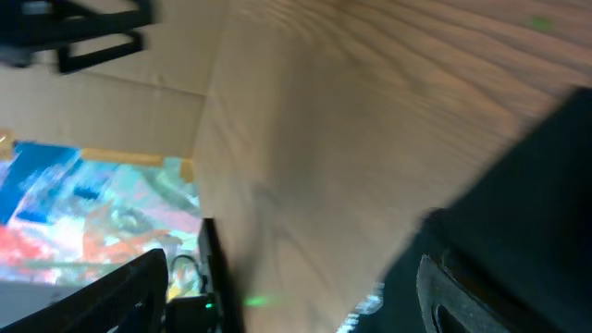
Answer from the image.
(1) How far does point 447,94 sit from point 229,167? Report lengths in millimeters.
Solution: 437 millimeters.
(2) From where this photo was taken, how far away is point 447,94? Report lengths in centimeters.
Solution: 19 centimeters.
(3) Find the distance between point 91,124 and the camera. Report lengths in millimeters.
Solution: 788 millimeters.
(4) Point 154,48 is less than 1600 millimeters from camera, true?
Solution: Yes.
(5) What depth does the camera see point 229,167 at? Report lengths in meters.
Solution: 0.56 meters.
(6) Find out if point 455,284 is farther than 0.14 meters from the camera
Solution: No.
